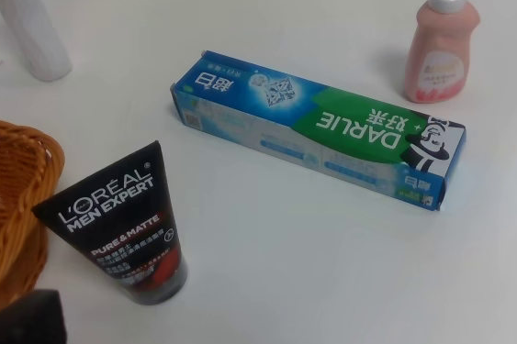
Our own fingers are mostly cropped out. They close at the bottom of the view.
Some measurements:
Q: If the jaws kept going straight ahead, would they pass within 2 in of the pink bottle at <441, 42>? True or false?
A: false
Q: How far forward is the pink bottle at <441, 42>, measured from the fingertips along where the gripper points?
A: 34.4 cm
